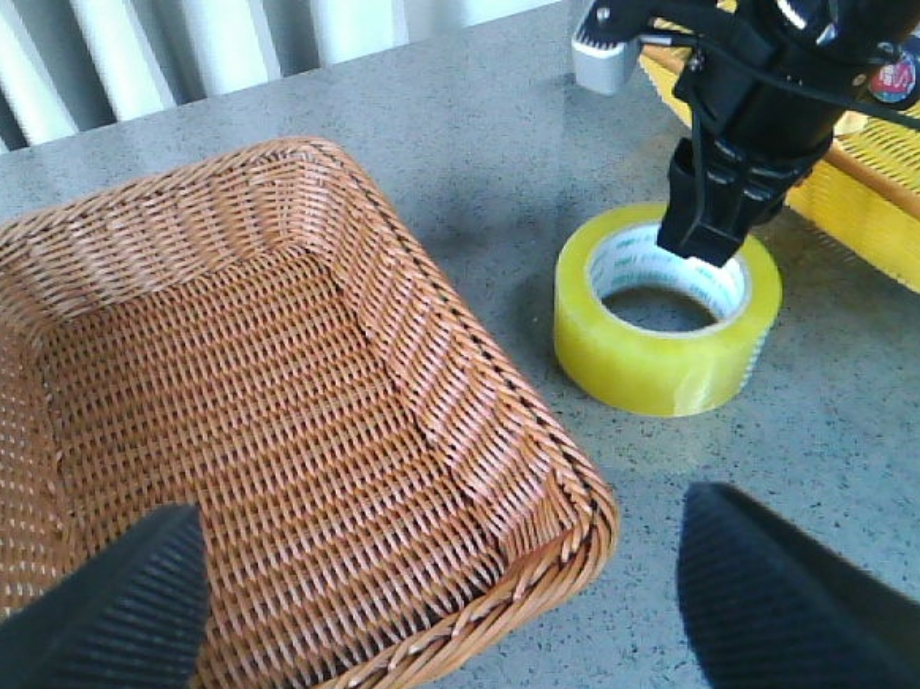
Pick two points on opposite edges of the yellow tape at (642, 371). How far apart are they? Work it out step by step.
Physical size ≈ 10.8 cm
Edges: (556, 277), (758, 349)
Size in pixels = √((758 − 556)² + (349 − 277)²) = 214 px
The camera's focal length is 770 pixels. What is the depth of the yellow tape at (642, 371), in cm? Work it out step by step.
Distance = focal length × physical size / size in pixels = 770 × 10.8 / 214 = 38.9 cm
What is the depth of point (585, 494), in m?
0.299
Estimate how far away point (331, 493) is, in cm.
37.0
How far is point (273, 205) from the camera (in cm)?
49.3
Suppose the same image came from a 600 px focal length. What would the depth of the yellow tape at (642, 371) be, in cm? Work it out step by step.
Distance = focal length × physical size / size in pixels = 600 × 10.8 / 214 = 30.3 cm
